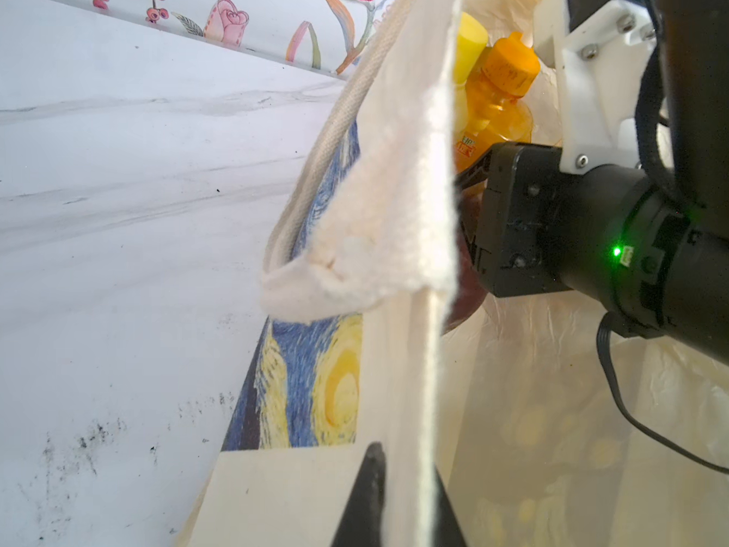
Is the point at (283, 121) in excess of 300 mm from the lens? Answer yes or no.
Yes
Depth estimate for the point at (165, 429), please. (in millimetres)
272 mm
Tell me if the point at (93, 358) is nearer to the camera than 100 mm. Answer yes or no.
No
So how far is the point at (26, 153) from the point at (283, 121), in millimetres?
234 mm
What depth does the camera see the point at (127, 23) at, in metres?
0.448 m
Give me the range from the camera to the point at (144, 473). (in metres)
0.257 m
